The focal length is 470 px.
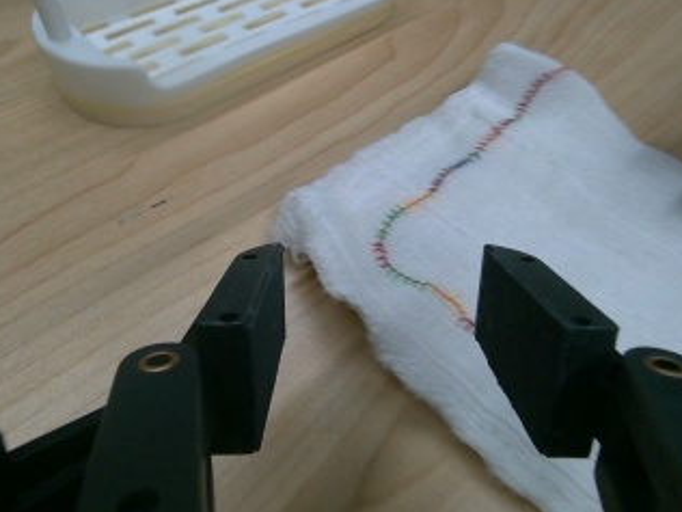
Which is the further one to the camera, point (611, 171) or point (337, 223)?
point (611, 171)

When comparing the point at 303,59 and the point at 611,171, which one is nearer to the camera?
the point at 611,171

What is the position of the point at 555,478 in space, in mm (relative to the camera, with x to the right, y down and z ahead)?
(51, 53, 112)

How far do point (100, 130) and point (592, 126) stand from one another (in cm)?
18.7

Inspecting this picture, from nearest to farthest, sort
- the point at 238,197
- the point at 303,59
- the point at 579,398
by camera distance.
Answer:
the point at 579,398, the point at 238,197, the point at 303,59

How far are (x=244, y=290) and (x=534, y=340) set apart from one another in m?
0.048

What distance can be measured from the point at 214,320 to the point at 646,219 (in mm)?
156

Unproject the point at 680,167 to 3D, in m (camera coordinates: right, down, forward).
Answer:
(0.129, -0.034, 0.177)

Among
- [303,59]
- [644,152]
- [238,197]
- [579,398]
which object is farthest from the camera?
[303,59]

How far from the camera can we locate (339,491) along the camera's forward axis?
0.357ft

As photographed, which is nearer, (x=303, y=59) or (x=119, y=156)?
(x=119, y=156)

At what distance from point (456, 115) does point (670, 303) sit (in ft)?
0.318

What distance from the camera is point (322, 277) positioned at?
132mm

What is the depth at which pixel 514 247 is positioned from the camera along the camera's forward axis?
0.147 meters

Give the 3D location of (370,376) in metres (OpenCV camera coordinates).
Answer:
(0.008, 0.032, 0.126)

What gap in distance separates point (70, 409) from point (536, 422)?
106mm

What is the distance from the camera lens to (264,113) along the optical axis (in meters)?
0.183

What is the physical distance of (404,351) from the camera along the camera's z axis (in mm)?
126

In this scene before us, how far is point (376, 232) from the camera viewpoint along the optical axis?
14.4cm

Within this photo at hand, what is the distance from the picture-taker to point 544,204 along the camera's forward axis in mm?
162

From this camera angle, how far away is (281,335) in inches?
3.82

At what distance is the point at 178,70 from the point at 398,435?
14.3 cm

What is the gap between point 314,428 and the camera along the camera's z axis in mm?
117
